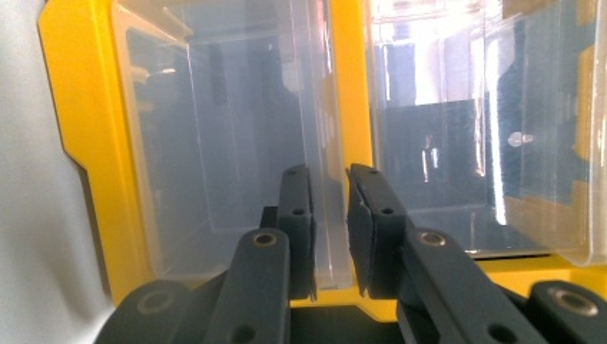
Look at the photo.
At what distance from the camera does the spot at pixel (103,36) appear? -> It's roughly 11.3 centimeters from the lens.
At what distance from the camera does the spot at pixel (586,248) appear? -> It's roughly 9.6 centimeters from the lens.
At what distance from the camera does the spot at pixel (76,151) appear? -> It's roughly 11.8 centimeters from the lens.
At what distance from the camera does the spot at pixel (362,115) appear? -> It's roughly 9.7 centimeters from the lens.
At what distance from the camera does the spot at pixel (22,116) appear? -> It's roughly 10.4 centimeters from the lens.
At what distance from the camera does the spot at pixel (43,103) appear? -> It's roughly 11.2 centimeters from the lens.
